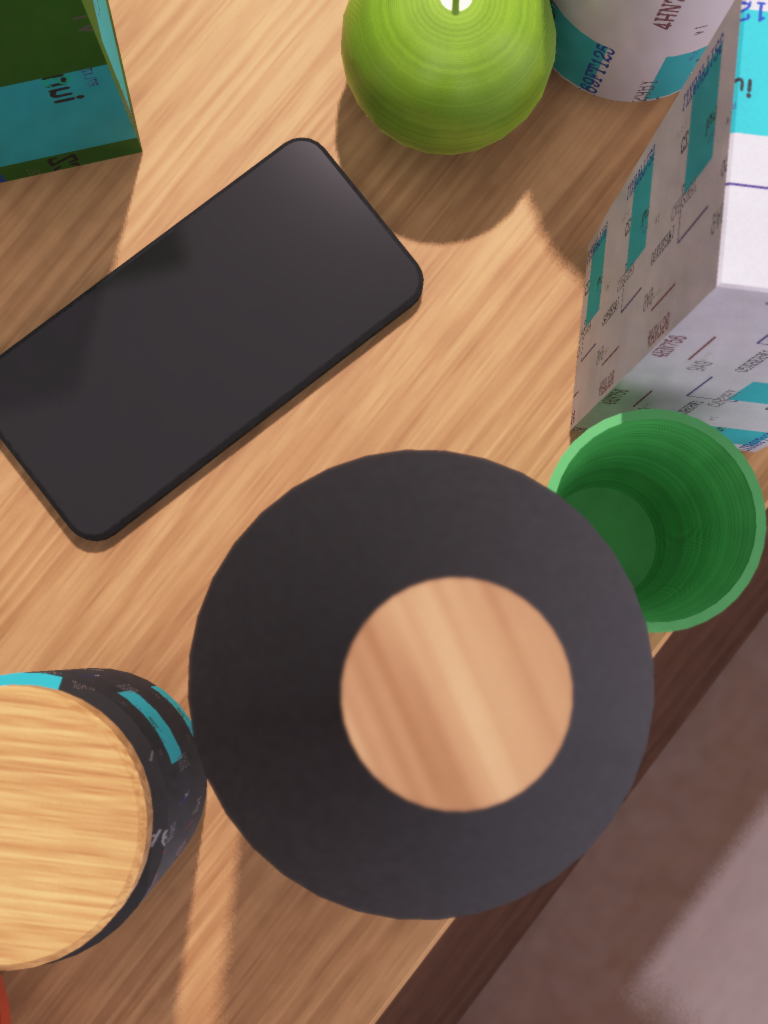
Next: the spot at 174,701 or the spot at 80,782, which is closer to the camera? spot at 80,782
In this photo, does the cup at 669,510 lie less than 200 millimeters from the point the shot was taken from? Nope
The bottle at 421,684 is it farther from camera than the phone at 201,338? Nope
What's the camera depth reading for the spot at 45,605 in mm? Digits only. 481
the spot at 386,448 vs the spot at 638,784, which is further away spot at 638,784
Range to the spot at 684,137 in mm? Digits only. 351
